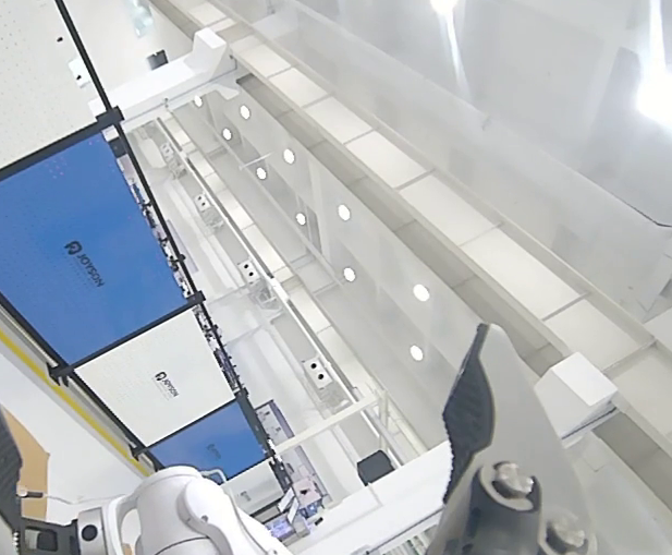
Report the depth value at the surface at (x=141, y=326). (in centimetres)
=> 348.5 cm
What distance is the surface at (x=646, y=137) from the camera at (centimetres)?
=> 485.8 cm
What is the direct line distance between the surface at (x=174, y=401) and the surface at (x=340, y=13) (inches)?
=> 194.3 in
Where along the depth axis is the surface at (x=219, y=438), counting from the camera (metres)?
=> 4.797 m
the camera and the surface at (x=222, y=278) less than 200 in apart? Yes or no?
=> no
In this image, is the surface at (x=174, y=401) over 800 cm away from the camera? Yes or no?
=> no
